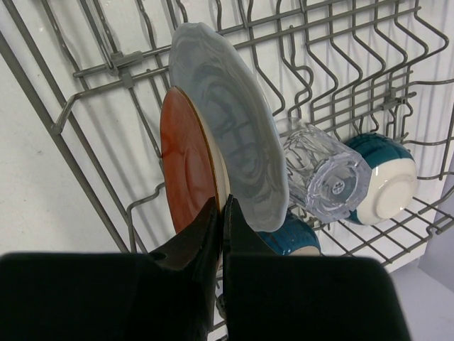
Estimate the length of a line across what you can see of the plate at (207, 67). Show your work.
True size: about 12.7 cm
Edge pixels: (182, 24), (285, 213)
Size in the image = sqrt((285 - 182)^2 + (213 - 24)^2) = 215 px
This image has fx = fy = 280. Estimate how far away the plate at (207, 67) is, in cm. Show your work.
Distance from the camera = focal length * true size / size in the image = 280 * 12.7 / 215 = 16.5 cm
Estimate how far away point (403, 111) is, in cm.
36.7
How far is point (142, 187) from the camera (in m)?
0.269
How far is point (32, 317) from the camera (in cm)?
3.0
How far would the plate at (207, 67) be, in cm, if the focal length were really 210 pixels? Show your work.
Distance from the camera = focal length * true size / size in the image = 210 * 12.7 / 215 = 12.4 cm
